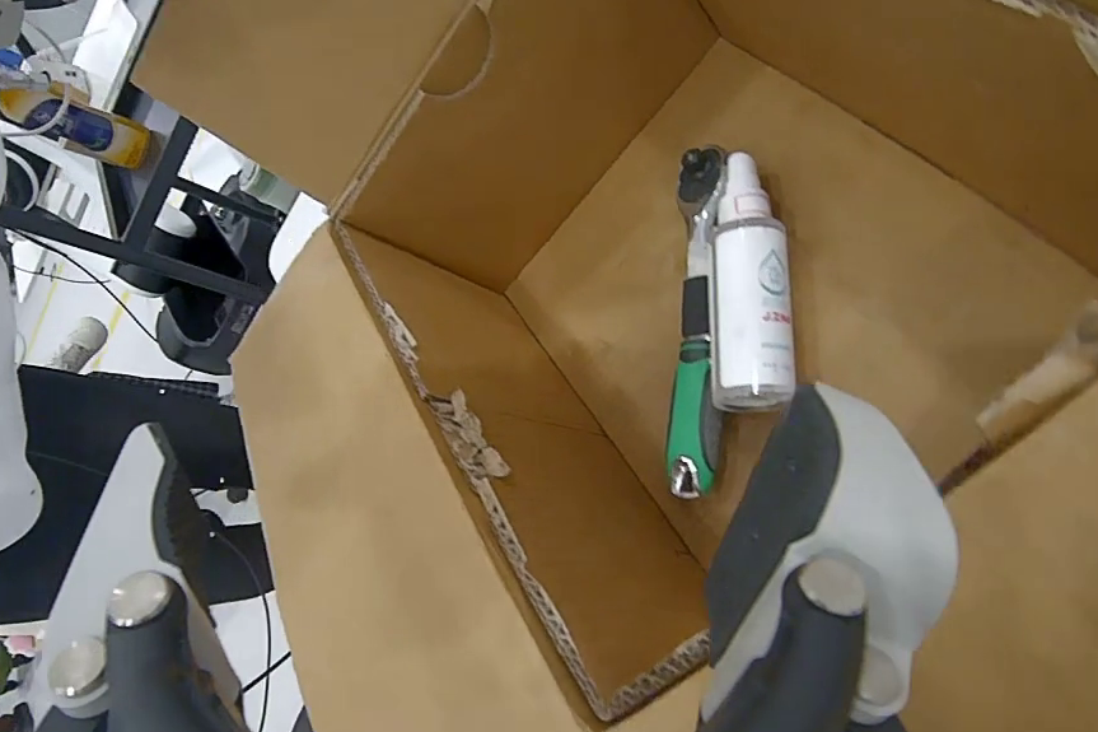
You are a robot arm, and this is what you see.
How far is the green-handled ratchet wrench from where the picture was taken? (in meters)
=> 0.344 m
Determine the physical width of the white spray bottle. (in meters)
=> 0.038 m
